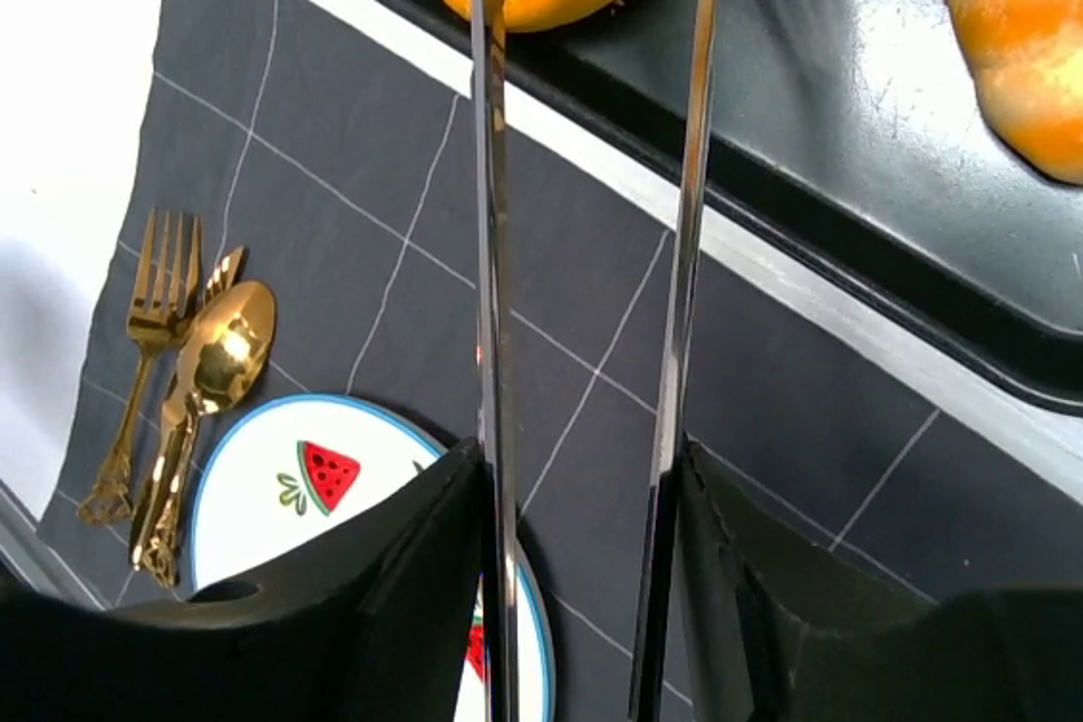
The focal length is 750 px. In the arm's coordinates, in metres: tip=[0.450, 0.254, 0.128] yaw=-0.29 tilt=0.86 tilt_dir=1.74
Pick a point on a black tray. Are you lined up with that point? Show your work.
Black tray: pixel (853, 152)
Spot straight below the gripper: (744, 383)
Gap right in the image ≈ 0.031 m
Gap up in the image ≈ 0.071 m
Image right, in the arm's axes = (cos(yaw), sin(yaw)) = (cos(-0.29), sin(-0.29)) = (0.958, -0.286)
Image up, in the arm's axes = (-sin(yaw), cos(yaw)) = (0.286, 0.958)
Move = gap right × image right + gap up × image up = 0.031 × (0.958, -0.286) + 0.071 × (0.286, 0.958) = (0.050, 0.059) m
Goal = tip + move = (0.450, 0.254) + (0.050, 0.059) = (0.500, 0.313) m
Length of the move = √(0.050² + 0.059²) = 0.077 m
Lined up (within 0.02 m)? 0.077 ≥ 0.02, so no
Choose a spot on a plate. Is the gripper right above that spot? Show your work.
Plate: pixel (303, 462)
Spot straight below the gripper: (744, 383)
Gap right in the image ≈ -0.202 m
Gap up in the image ≈ -0.052 m
Image right, in the arm's axes = (cos(yaw), sin(yaw)) = (cos(-0.29), sin(-0.29)) = (0.958, -0.286)
Image up, in the arm's axes = (-sin(yaw), cos(yaw)) = (0.286, 0.958)
Move = gap right × image right + gap up × image up = -0.202 × (0.958, -0.286) + (-0.052) × (0.286, 0.958) = (-0.208, 0.008) m
Goal = tip + move = (0.450, 0.254) + (-0.208, 0.008) = (0.242, 0.262) m
Length of the move = √((-0.208)² + 0.008²) = 0.208 m
Lined up (within 0.02 m)? 0.208 ≥ 0.02, so no
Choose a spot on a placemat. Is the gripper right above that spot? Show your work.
Placemat: pixel (317, 152)
Spot straight below the gripper: (744, 383)
Gap right in the image ≈ -0.183 m
Gap up in the image ≈ 0.083 m
Image right, in the arm's axes = (cos(yaw), sin(yaw)) = (cos(-0.29), sin(-0.29)) = (0.958, -0.286)
Image up, in the arm's axes = (-sin(yaw), cos(yaw)) = (0.286, 0.958)
Move = gap right × image right + gap up × image up = -0.183 × (0.958, -0.286) + 0.083 × (0.286, 0.958) = (-0.152, 0.132) m
Goal = tip + move = (0.450, 0.254) + (-0.152, 0.132) = (0.298, 0.386) m
Length of the move = √((-0.152)² + 0.132²) = 0.201 m
Lined up (within 0.02 m)? 0.201 ≥ 0.02, so no
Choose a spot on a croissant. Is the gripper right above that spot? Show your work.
Croissant: pixel (1080, 2)
Spot straight below the gripper: (744, 383)
Gap right in the image ≈ 0.083 m
Gap up in the image ≈ 0.095 m
Image right, in the arm's axes = (cos(yaw), sin(yaw)) = (cos(-0.29), sin(-0.29)) = (0.958, -0.286)
Image up, in the arm's axes = (-sin(yaw), cos(yaw)) = (0.286, 0.958)
Move = gap right × image right + gap up × image up = 0.083 × (0.958, -0.286) + 0.095 × (0.286, 0.958) = (0.107, 0.067) m
Goal = tip + move = (0.450, 0.254) + (0.107, 0.067) = (0.557, 0.321) m
Length of the move = √(0.107² + 0.067²) = 0.126 m
Lined up (within 0.02 m)? 0.126 ≥ 0.02, so no
